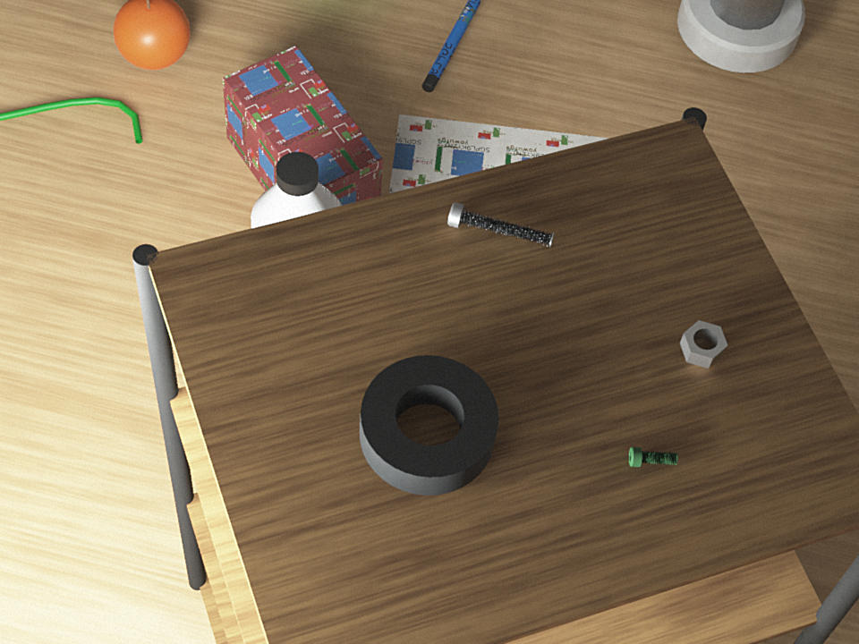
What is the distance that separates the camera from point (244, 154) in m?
1.356

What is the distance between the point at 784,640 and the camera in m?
1.171

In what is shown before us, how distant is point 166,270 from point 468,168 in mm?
616

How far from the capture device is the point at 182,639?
1.143 metres

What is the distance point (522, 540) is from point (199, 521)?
0.358 m

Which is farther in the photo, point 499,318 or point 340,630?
point 499,318

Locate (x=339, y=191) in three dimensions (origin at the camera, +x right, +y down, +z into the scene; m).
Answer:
(-0.072, -0.105, 1.280)

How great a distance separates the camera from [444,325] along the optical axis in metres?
0.789

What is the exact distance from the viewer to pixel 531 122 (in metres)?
1.411

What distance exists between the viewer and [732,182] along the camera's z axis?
1.390 meters

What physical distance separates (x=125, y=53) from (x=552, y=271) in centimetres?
69.1

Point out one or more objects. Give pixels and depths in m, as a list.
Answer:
- box (298,120): 1.293 m

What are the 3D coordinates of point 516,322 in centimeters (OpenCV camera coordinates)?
(4.3, 0.0, 79.3)

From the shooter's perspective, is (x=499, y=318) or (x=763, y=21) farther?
(x=763, y=21)

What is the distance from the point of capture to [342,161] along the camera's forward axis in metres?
1.274

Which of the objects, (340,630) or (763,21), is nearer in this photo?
(340,630)

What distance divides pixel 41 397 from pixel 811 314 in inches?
24.71

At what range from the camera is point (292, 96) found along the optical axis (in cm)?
130.6
